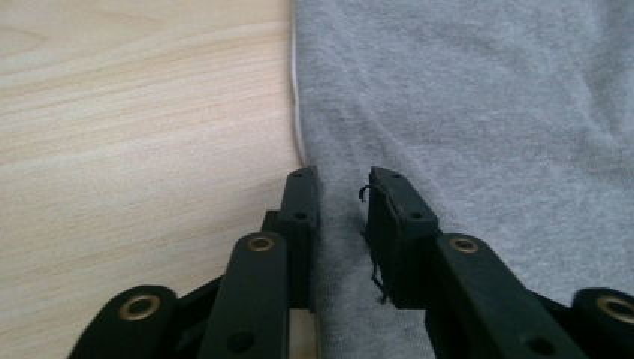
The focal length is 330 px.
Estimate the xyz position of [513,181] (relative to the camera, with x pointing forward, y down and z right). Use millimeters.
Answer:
(114, 1, 69)

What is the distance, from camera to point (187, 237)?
10.4 cm

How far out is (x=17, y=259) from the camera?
3.68 inches

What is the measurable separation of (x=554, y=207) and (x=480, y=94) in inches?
2.11

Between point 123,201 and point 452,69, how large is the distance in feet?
0.455

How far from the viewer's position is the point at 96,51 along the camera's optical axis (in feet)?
0.400

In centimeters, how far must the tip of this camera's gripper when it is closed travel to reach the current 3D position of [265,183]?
2.8

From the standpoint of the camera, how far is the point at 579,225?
0.127m

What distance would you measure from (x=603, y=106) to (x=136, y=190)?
18.6cm

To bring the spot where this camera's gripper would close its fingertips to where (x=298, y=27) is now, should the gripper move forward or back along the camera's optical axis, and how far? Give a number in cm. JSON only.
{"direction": "forward", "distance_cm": 2.2}

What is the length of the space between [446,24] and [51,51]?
6.31 inches

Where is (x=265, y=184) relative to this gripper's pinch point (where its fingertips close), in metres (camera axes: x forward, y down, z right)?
(0.001, -0.006, -0.028)

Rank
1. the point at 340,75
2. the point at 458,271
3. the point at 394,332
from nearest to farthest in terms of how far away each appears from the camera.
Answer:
1. the point at 458,271
2. the point at 394,332
3. the point at 340,75

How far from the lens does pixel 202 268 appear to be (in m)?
0.101

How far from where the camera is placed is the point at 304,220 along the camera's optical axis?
73mm

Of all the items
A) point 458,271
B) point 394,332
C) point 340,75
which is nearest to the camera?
point 458,271

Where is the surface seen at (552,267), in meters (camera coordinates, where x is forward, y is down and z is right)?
(0.102, 0.028, 0.075)

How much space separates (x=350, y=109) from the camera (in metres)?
0.107

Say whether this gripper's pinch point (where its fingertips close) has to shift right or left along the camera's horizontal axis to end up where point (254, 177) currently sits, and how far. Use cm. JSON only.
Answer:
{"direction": "left", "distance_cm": 3.1}

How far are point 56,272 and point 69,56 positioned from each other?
0.259 feet

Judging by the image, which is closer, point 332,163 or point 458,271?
point 458,271

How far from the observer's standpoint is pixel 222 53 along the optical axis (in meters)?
0.131

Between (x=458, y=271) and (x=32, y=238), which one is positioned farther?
(x=32, y=238)

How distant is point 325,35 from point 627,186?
12.9cm

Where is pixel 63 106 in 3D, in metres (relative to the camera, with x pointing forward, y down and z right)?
(0.112, -0.025, -0.088)

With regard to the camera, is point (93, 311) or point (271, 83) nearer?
point (93, 311)

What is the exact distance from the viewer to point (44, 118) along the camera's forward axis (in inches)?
4.30
